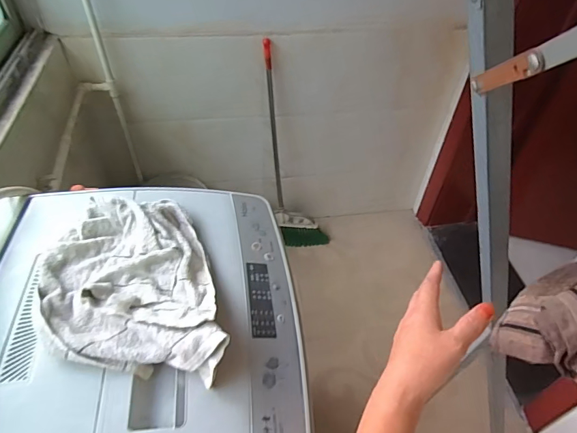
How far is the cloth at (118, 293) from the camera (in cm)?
57.0
